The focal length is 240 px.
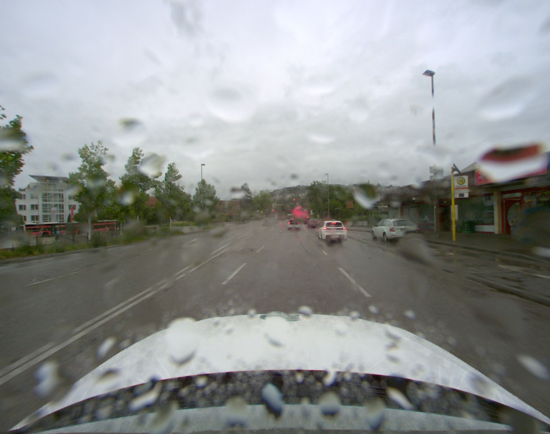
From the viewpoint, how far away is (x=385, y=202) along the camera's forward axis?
25470mm

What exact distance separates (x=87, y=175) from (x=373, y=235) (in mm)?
19405

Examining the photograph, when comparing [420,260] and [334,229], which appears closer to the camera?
[420,260]

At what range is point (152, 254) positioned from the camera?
36.5 ft

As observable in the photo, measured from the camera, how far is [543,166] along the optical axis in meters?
11.2

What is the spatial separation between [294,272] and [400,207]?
2270 cm

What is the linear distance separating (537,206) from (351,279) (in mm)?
14901

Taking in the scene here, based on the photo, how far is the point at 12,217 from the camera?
45.8 metres

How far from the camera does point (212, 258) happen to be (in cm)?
1015

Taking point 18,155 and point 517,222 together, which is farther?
point 517,222

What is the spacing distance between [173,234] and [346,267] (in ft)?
66.5

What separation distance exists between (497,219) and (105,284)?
20.7m

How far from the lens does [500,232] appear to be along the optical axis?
15412mm

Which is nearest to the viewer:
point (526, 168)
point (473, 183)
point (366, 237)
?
point (526, 168)

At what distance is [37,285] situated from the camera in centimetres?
601

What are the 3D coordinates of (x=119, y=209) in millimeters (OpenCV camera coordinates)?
(-22873, -985, 36119)

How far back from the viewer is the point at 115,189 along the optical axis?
1541cm

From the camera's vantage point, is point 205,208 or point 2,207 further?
point 2,207

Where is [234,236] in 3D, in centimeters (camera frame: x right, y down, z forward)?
(-357, 169, 2165)

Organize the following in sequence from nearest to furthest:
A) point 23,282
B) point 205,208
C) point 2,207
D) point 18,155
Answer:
1. point 23,282
2. point 18,155
3. point 205,208
4. point 2,207

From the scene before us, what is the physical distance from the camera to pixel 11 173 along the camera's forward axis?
10.2m

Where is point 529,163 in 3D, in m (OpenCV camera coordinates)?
(12.25, -2.55, 11.75)

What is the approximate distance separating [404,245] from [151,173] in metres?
19.3
